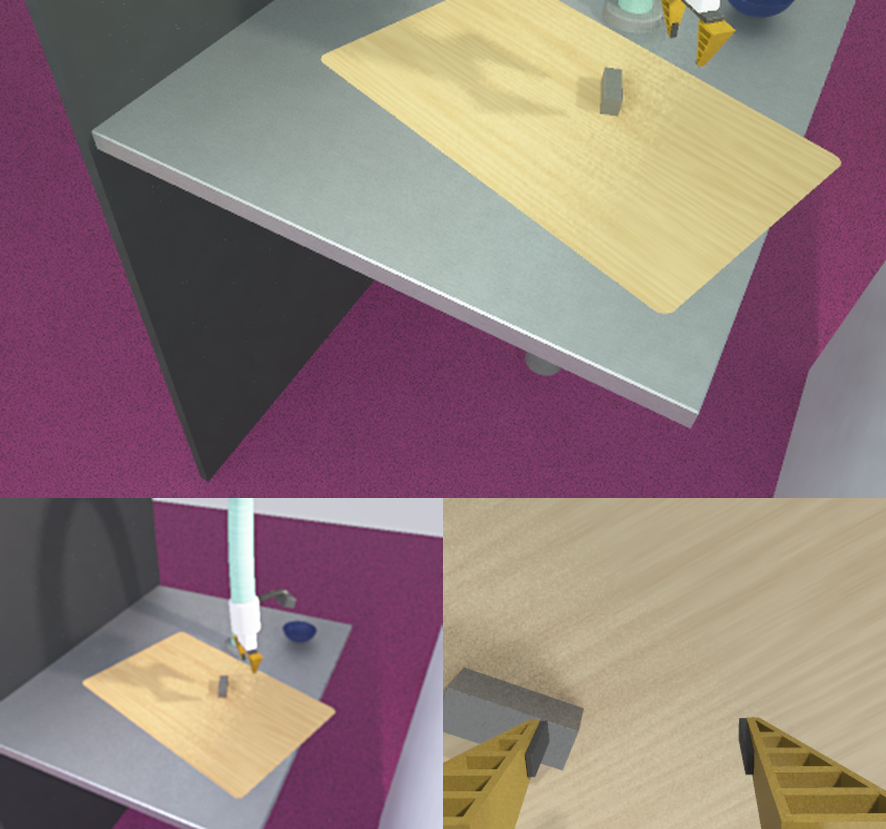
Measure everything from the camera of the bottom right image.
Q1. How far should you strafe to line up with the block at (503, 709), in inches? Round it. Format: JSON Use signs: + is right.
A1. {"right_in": -3}

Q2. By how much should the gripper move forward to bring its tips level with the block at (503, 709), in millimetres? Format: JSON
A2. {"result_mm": 80}

